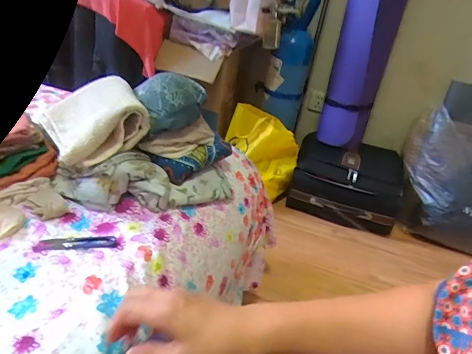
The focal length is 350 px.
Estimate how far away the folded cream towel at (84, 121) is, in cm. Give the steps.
Edge pixels: (58, 160), (146, 109)
Real size ≈ 17.6 cm
Apparent size = √((146 − 58)² + (160 − 109)²) = 102 px
Depth = focal length × real size ÷ apparent size = 350 × 17.6 ÷ 102 = 60.4 cm
